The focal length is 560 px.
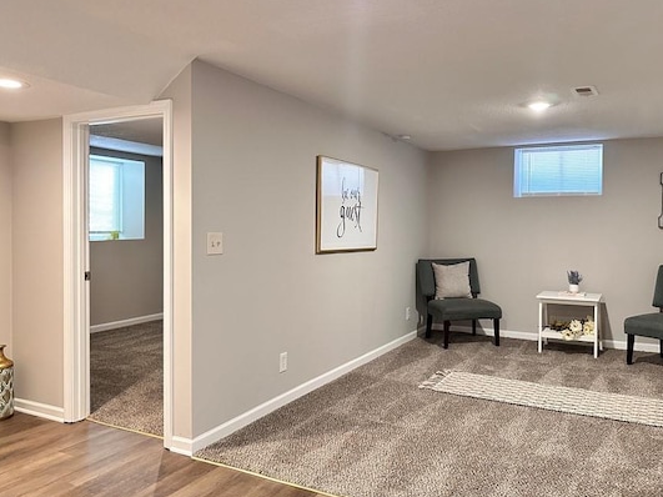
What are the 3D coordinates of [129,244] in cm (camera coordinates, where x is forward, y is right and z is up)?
(660, -234, 5)

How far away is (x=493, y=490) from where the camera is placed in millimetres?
2574

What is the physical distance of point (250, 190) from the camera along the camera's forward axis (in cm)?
337

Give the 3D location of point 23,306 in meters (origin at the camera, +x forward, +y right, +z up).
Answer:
(3.75, -2.00, -0.38)

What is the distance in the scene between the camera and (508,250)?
593 cm

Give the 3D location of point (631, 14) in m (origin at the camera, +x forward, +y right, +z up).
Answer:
(2.17, 1.20, 0.94)

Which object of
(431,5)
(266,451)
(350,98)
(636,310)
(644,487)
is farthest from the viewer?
(636,310)

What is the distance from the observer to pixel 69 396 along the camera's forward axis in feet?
11.7

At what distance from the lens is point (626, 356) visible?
16.6ft

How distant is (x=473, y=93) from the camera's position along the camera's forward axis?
353 cm

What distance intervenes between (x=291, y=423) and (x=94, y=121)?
217cm

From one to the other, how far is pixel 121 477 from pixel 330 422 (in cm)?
120

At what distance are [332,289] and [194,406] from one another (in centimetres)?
158

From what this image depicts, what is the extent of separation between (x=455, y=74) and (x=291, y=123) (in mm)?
1156

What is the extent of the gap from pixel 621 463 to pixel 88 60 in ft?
10.8

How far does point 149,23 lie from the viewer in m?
2.38

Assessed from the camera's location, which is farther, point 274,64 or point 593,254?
point 593,254

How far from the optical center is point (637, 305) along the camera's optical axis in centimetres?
534

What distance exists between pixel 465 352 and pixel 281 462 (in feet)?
9.24

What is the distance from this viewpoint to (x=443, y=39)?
252cm

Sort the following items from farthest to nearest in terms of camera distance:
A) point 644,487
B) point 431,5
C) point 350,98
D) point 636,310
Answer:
point 636,310
point 350,98
point 644,487
point 431,5

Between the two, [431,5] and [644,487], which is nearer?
[431,5]

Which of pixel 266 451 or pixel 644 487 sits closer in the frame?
pixel 644 487
